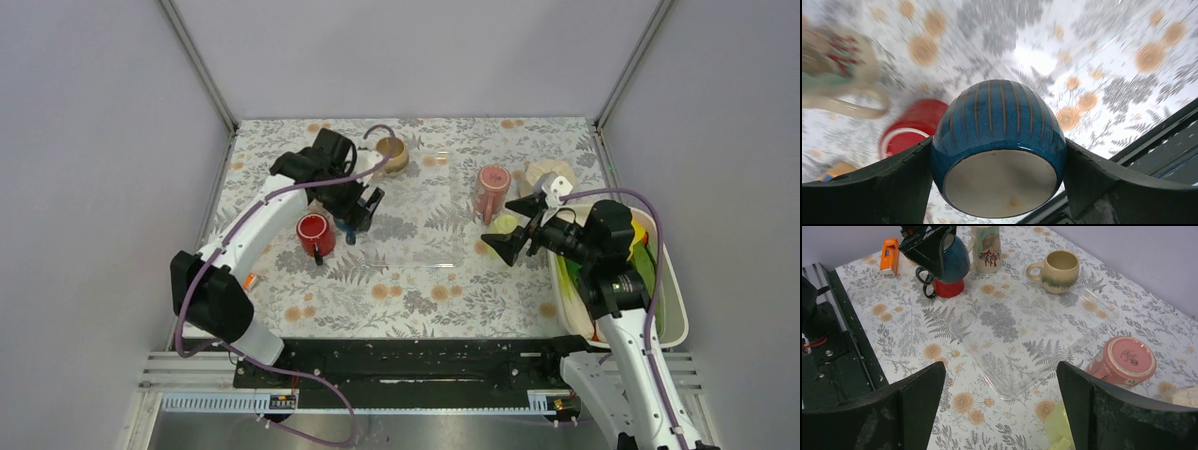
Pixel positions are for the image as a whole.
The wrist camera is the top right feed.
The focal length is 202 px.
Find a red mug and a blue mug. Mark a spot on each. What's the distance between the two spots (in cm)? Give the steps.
Red mug: pixel (912, 128), depth ≈ 22.5 cm
Blue mug: pixel (997, 126), depth ≈ 9.8 cm
Offset across the image ≈ 9.9 cm
Depth offset = 22.5 - 9.8 = 12.7 cm
Total distance = √(offset across the image² + depth offset²) = √(9.9² + 12.7²) = 16.1 cm
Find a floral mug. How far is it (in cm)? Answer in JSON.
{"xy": [835, 60], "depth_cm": 21.1}
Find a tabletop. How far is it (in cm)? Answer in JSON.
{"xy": [1101, 56], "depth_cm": 28.8}
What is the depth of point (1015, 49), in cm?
28.0
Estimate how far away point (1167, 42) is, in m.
0.285
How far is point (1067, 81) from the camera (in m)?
0.299
